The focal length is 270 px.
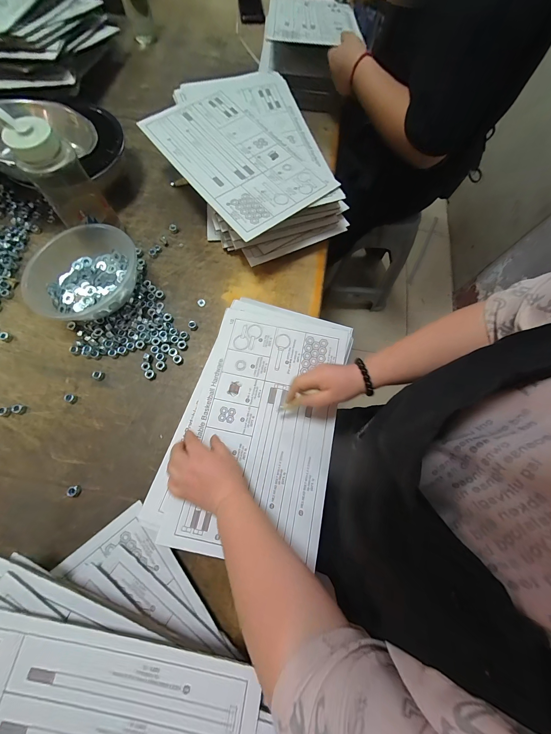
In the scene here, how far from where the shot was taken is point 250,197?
0.490 m

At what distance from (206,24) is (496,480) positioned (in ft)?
4.630

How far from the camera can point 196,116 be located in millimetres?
559

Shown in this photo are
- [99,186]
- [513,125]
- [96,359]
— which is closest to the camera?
[96,359]

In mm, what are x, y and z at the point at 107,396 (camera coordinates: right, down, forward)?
(-297, 53, 470)

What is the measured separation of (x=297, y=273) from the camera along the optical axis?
559 millimetres

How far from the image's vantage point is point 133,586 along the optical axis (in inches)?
14.43

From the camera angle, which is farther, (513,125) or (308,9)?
(513,125)

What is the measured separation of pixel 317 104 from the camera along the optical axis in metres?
0.712

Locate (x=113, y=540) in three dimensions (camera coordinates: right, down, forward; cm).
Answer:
(-23.6, 25.5, 39.0)

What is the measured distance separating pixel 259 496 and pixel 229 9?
4.671ft

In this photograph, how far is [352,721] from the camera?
0.485 ft

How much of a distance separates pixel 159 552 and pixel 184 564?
0.132 ft

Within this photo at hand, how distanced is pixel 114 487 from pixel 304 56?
1.000 metres

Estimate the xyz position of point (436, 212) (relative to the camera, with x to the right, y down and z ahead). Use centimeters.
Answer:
(91.1, -87.5, 150.4)

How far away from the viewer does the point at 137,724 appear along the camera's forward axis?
267mm

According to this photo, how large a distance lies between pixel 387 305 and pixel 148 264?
48.29 inches

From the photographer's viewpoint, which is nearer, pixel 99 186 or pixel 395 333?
pixel 99 186

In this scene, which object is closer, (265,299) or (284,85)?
(265,299)

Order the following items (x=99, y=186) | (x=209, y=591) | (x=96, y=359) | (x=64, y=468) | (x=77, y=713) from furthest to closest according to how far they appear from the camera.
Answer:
(x=99, y=186) > (x=96, y=359) > (x=64, y=468) > (x=209, y=591) > (x=77, y=713)

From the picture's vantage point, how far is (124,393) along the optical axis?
1.548 feet

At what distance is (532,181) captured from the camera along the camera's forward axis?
1.133m

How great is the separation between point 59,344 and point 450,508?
62.3 cm
